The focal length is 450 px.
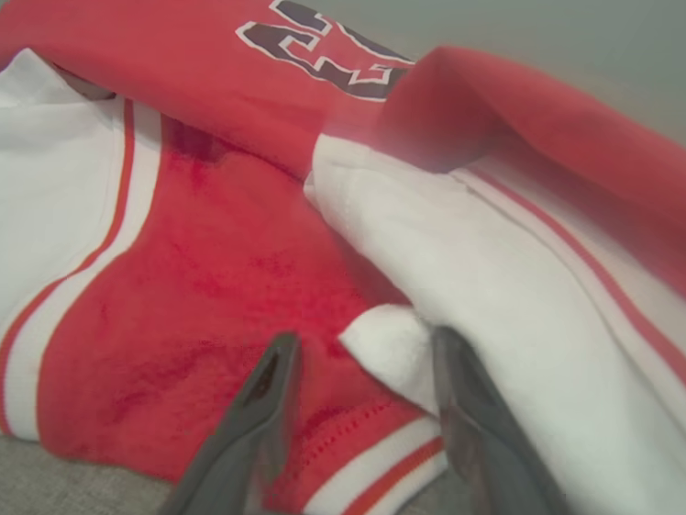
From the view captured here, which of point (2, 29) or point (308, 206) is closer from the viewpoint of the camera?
point (308, 206)

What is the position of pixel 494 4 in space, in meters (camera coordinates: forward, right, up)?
(0.510, 0.173, 0.288)

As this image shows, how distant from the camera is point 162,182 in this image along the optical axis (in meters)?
0.161

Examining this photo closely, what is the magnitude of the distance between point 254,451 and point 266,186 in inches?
3.78

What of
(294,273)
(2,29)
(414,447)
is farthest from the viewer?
(2,29)

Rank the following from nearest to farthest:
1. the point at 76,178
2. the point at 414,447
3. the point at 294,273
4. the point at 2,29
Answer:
the point at 414,447
the point at 294,273
the point at 76,178
the point at 2,29

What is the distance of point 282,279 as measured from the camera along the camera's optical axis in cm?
12.6

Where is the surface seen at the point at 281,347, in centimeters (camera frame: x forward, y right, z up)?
(9.4, -1.3, -1.9)

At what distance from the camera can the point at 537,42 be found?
517 millimetres

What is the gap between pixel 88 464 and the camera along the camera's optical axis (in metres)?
0.105

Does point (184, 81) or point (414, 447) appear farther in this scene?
point (184, 81)

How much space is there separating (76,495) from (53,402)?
21 mm

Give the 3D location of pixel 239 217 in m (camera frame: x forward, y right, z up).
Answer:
(0.146, -0.033, 0.013)

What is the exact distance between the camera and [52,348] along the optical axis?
0.349 feet

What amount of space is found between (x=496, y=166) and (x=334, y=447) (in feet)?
0.286

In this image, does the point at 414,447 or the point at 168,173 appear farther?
the point at 168,173

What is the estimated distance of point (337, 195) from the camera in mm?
125

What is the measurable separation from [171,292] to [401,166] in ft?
0.247

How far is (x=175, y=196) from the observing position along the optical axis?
0.156 m

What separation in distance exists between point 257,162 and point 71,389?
9.0cm

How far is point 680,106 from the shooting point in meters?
0.237

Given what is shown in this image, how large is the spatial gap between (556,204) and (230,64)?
128 mm

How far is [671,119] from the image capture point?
22.2 cm
